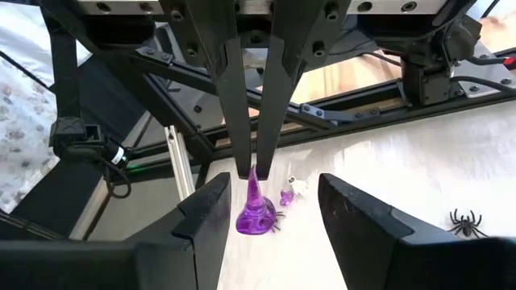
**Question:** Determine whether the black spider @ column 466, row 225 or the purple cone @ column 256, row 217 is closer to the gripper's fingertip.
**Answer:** purple cone

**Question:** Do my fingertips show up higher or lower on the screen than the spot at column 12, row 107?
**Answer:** lower

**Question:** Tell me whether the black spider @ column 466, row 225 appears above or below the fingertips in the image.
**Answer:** below

